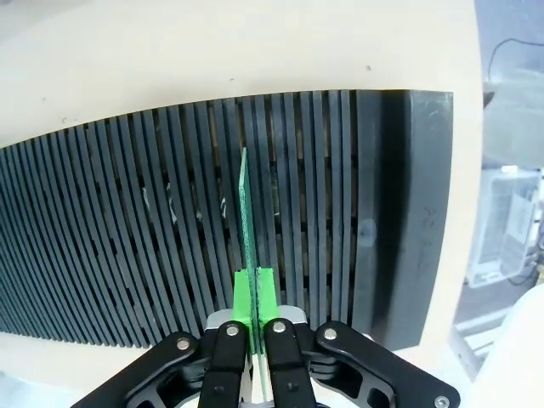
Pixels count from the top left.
Question: Which is nearer in depth, pixel <119, 346> or pixel <329, 261>?
Answer: Pretty sure it's pixel <329, 261>.

Question: Distance between pixel <112, 124> and pixel <106, 243> please
Answer: Straight line: 8.1 cm.

Question: Tell me the distance between the camera and pixel <155, 243>.
Answer: It's roughly 19.4 cm from the lens.

Question: What is the Euclidean distance between pixel <495, 360> and pixel <329, 261>?
Answer: It's about 33.1 cm.

